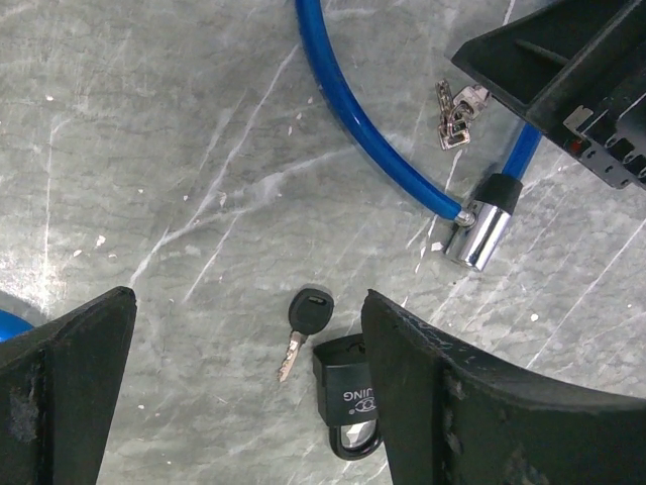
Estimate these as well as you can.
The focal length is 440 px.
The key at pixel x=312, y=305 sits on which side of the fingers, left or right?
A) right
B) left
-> A
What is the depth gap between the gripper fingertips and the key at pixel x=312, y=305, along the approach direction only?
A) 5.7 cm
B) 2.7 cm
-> A
